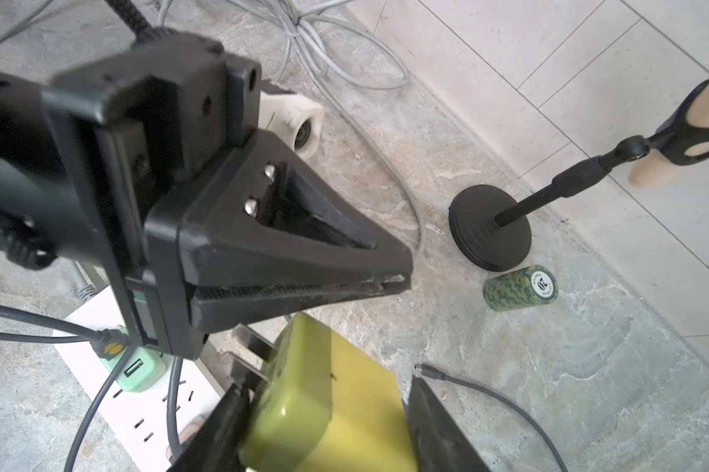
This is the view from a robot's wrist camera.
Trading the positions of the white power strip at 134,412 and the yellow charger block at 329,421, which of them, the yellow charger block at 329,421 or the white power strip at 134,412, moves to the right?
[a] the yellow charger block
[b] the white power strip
b

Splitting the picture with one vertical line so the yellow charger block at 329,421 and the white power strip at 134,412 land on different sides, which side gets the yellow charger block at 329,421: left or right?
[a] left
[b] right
b

